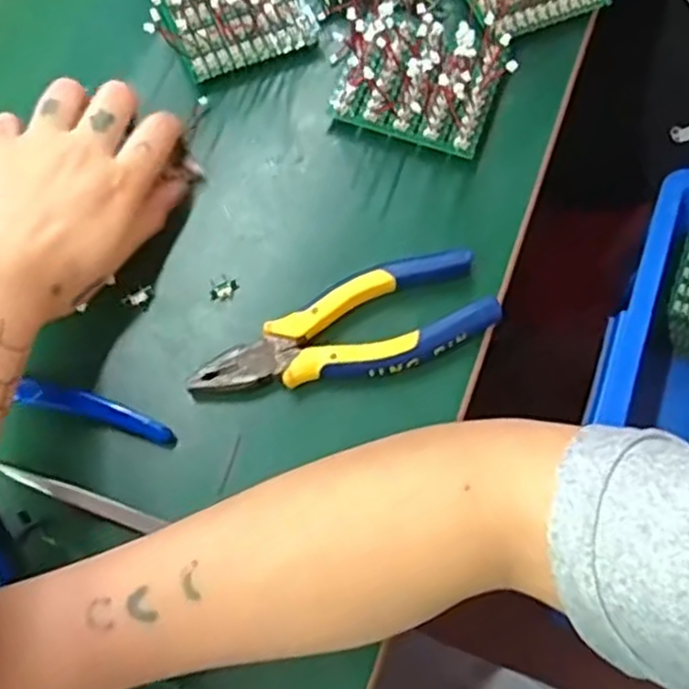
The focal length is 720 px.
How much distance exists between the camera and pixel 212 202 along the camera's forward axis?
402 millimetres

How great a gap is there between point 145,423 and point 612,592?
22.0 centimetres

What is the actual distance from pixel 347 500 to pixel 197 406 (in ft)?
0.368

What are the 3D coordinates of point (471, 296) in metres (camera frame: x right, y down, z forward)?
(0.069, -0.026, 0.387)

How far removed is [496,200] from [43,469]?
27.6 centimetres

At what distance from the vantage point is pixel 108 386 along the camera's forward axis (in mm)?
369

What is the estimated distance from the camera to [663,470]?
0.858 ft

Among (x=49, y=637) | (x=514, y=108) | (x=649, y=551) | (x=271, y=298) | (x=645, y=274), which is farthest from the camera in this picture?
(x=645, y=274)

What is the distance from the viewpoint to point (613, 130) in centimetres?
68.6

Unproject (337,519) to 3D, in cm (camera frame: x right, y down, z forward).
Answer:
(-0.3, 6.9, 28.7)

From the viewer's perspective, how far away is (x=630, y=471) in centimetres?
26.7

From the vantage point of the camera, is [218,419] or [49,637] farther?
[218,419]

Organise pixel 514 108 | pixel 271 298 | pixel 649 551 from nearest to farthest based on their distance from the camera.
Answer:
pixel 649 551 → pixel 271 298 → pixel 514 108

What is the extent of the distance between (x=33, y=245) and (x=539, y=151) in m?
0.274

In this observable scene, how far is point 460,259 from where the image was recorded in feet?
1.224

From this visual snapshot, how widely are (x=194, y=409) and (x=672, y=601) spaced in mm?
229

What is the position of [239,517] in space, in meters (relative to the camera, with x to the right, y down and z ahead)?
(-0.042, 0.069, 0.292)

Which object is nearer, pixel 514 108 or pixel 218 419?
pixel 218 419

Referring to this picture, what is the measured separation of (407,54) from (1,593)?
1.079 feet

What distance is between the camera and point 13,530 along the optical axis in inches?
13.51

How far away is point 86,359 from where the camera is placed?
14.63 inches

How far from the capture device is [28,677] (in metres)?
0.269
